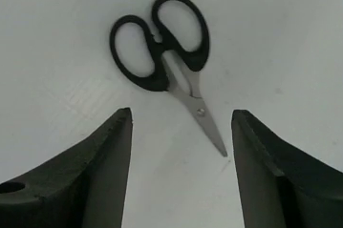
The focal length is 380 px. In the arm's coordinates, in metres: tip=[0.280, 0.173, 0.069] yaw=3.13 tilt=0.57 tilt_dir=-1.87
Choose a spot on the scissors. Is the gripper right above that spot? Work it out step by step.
Scissors: pixel (167, 60)
Where the gripper would land: (157, 60)
Offset right in the picture ≈ 0.007 m
Offset up in the picture ≈ 0.000 m
Picture right, in the arm's axes = (cos(yaw), sin(yaw)) = (cos(3.13), sin(3.13)) = (-1.000, 0.012)
Picture up, in the arm's axes = (-sin(yaw), cos(yaw)) = (-0.012, -1.000)
Move = offset right × picture right + offset up × picture up = 0.007 × (-1.000, 0.012) + 0.000 × (-0.012, -1.000) = (-0.007, 0.000) m
Goal = tip + move = (0.280, 0.173) + (-0.007, 0.000) = (0.273, 0.173) m
Distance to move = √((-0.007)² + 0.000²) = 0.007 m
Lined up (within 0.02 m)? 0.007 < 0.02, so yes
